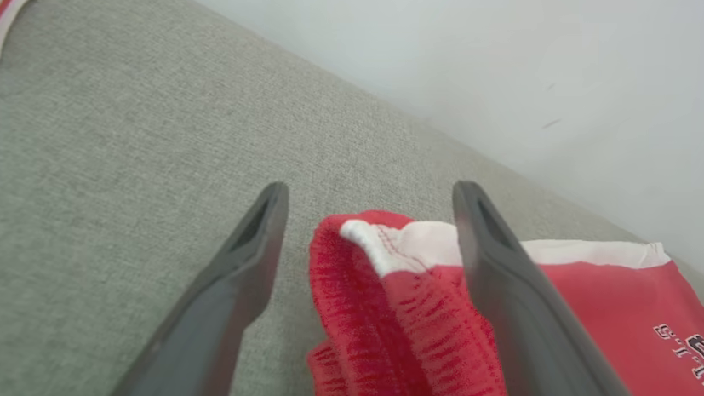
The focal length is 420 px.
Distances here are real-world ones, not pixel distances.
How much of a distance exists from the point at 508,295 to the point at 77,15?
22.0 centimetres

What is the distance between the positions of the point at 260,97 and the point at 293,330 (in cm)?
12.5

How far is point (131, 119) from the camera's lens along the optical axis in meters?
0.162

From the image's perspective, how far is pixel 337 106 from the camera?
24.6 cm

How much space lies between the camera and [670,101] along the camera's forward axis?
16.72 inches

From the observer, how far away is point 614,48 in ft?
1.301

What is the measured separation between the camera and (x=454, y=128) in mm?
472

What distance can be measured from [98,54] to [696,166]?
60.0cm

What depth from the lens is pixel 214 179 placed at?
6.34 inches

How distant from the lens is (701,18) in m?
0.369

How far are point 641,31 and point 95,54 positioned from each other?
45.5 centimetres

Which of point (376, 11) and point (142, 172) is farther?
point (376, 11)

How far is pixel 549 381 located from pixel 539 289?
0.69 inches

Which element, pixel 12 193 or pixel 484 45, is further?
pixel 484 45

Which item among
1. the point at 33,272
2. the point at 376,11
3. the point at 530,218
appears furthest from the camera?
the point at 376,11

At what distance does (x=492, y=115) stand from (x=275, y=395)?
0.409m

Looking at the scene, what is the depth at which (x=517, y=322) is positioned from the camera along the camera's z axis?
0.231 ft

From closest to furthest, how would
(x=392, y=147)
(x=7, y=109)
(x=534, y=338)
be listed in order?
1. (x=534, y=338)
2. (x=7, y=109)
3. (x=392, y=147)

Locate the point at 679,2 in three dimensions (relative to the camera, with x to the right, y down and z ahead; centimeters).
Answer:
(30.7, -18.3, 36.3)

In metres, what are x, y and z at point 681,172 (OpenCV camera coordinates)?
(0.398, -0.031, 0.479)

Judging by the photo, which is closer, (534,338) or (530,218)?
(534,338)

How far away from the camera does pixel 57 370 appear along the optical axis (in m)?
0.101

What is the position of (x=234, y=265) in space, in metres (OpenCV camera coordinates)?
(-0.023, 0.013, 0.082)
